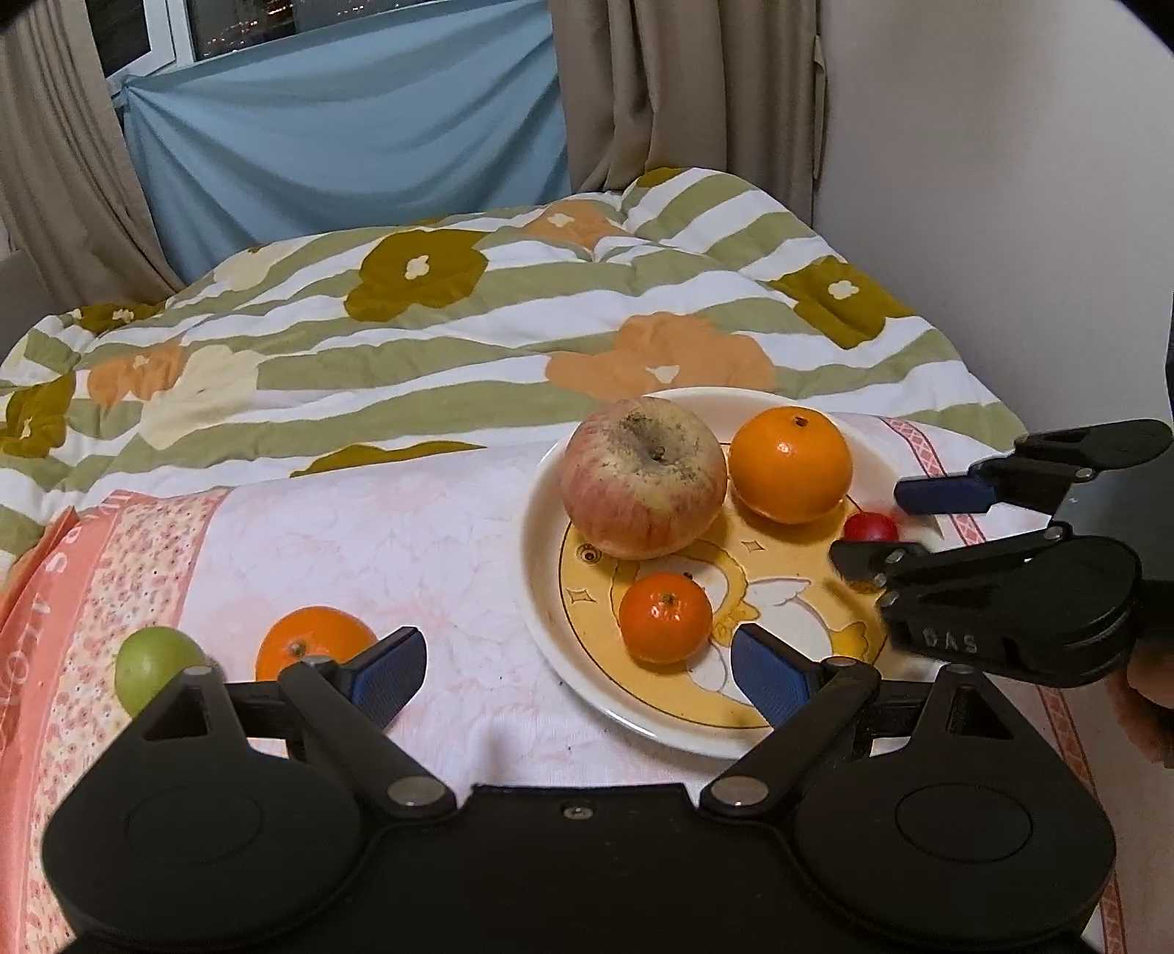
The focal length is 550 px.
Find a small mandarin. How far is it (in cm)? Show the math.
Location: (665, 617)
Endpoints: (665, 572), (665, 668)
Size in the image = 668 - 572 = 96 px
Physical size: about 3.8 cm
Distance = focal length * physical size / size in the image = 550 * 3.8 / 96 = 21.8 cm
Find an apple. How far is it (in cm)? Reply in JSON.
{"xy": [644, 479], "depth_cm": 21.0}
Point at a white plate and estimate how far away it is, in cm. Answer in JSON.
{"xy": [544, 624], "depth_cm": 20.7}
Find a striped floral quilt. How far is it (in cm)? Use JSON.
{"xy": [441, 353], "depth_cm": 70.1}
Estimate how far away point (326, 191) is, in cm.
113.6
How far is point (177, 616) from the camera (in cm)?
25.0
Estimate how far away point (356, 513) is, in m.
0.293
